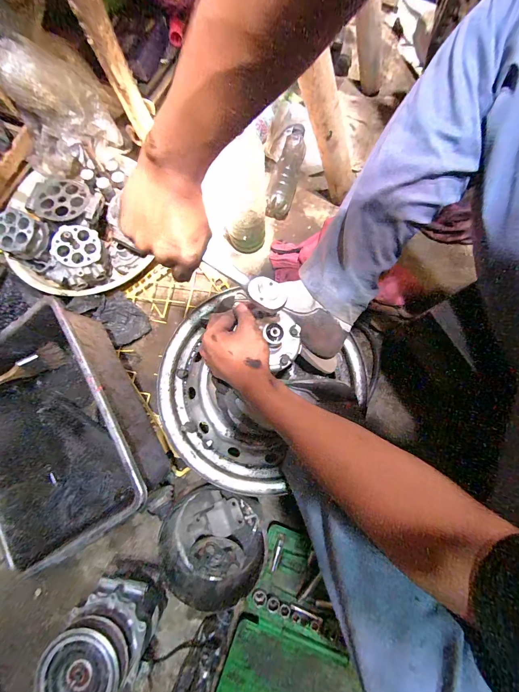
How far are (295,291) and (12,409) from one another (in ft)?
1.930

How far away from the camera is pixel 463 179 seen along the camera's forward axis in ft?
1.311

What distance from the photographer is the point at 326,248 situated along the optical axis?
46.6cm

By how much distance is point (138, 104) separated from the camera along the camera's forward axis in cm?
59.7

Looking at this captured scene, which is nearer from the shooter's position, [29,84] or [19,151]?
[29,84]

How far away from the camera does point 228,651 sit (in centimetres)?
52.5

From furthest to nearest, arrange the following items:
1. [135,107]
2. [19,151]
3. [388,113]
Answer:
[388,113]
[19,151]
[135,107]

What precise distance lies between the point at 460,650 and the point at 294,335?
326 mm

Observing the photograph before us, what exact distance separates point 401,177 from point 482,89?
115 mm

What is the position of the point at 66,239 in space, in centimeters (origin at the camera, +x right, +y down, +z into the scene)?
(-39.9, -22.1, 62.8)

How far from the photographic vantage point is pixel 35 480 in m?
0.571

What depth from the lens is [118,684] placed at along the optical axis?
0.406 m

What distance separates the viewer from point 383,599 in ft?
0.831

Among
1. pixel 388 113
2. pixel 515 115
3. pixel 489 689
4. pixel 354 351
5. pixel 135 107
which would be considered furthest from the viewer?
pixel 388 113

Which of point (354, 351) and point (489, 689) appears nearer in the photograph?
point (489, 689)

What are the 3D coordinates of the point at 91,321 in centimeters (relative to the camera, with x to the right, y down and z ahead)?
(-32.7, -4.7, 59.0)

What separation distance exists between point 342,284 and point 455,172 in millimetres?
193

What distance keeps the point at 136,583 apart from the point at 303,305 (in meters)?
0.542

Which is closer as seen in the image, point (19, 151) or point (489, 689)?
point (489, 689)

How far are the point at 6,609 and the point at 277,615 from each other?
52.6 cm

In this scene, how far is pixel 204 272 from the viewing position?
712mm

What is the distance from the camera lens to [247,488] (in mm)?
492

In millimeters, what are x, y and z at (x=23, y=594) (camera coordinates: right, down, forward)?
(-476, 500, 612)
